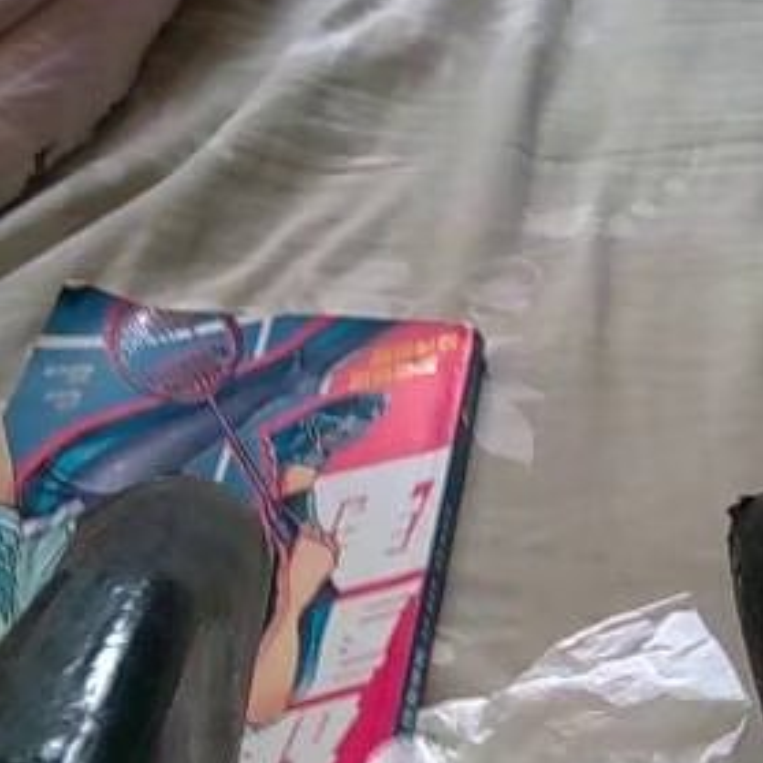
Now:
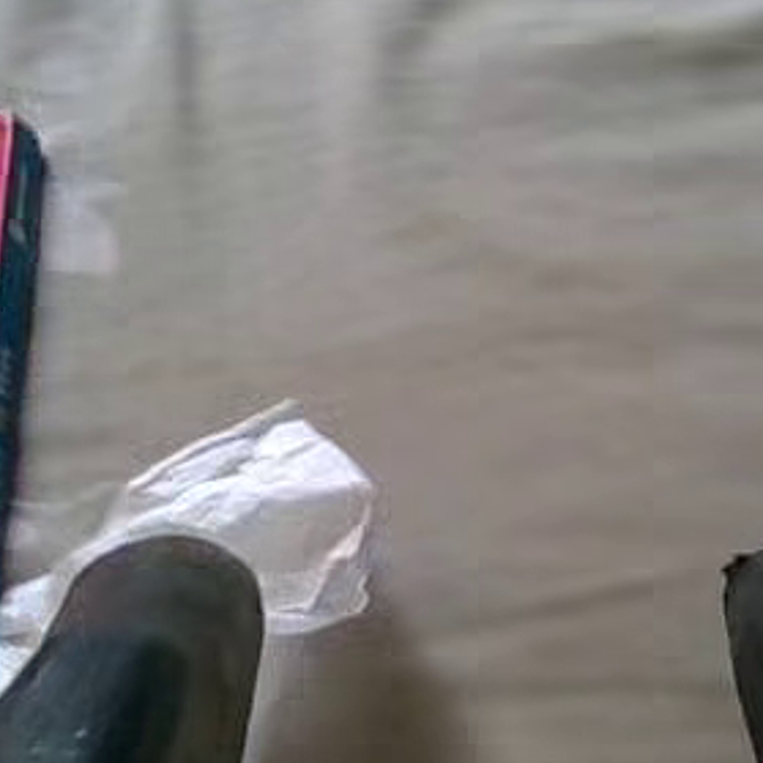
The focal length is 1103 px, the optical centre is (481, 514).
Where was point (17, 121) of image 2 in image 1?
[475, 332]
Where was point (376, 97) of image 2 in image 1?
[754, 369]
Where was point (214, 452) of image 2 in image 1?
[623, 629]
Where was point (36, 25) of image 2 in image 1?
[490, 255]
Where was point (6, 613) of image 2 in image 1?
[441, 717]
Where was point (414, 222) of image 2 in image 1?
out of view
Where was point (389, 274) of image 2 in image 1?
hidden
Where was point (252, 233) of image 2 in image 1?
[645, 458]
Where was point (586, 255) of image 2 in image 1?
out of view
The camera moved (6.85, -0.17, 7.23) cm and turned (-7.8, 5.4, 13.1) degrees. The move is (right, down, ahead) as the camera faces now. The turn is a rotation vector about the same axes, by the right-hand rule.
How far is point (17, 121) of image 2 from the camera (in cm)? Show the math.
Same point in image 1: (475, 332)
Lens distortion: small
Without the rotation = (475, 332) rotated by (7.8, -5.4, -13.1) degrees = (309, 191)
Shift in x = 309 - 17 = 292 px
Pixels from centre = 309 - 481 = -172 px
Depth = (focal length * move right - pixels from centre * move ahead) / shift = (1103 * 6.85 - (-172) * 7.23) / 292 = (7555.55 - (-1243.56)) / 292 = 8799.11 / 292 = 30.1 cm
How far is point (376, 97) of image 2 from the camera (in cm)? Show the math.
Same point in image 1: (754, 369)
Lens distortion: small
Without the rotation = (754, 369) rotated by (7.8, -5.4, -13.1) degrees = (596, 170)
Shift in x = 596 - 376 = 220 px
Pixels from centre = 596 - 481 = 115 px
Depth = (focal length * move right - pixels from centre * move ahead) / shift = (1103 * 6.85 - 115 * 7.23) / 220 = (7555.55 - 831.45) / 220 = 6724.1 / 220 = 30.6 cm
